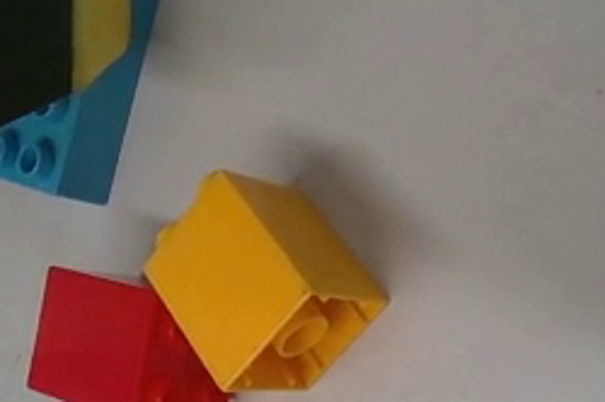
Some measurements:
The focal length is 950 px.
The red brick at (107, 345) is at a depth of 224 mm.
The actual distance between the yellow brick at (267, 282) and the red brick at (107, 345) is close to 49 mm.
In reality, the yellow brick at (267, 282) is 49 mm wide.
